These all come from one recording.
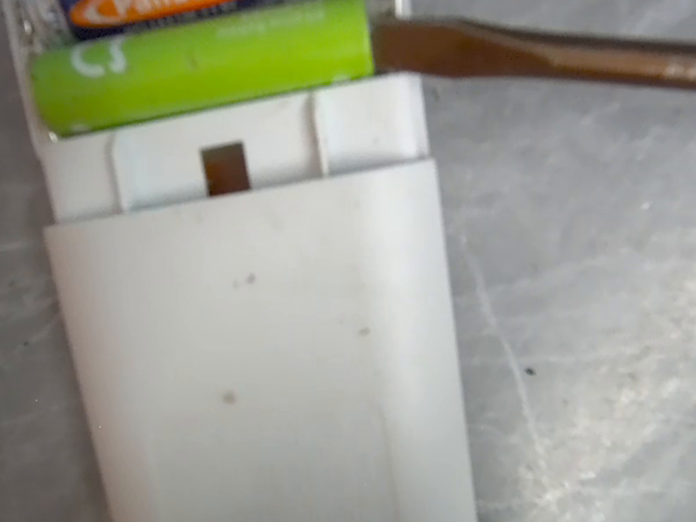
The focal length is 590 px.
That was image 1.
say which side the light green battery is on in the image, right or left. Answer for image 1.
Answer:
Left
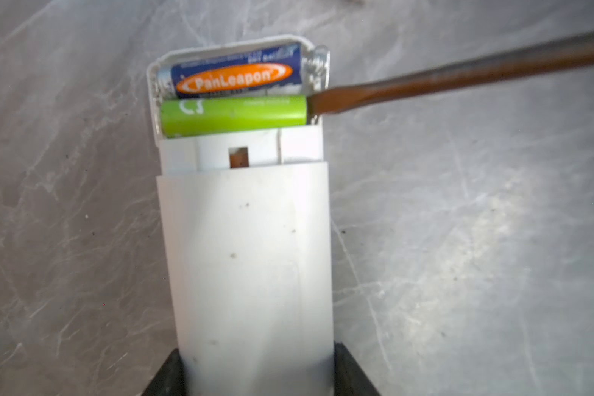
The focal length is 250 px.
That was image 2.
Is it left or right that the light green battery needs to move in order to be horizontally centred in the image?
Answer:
Right
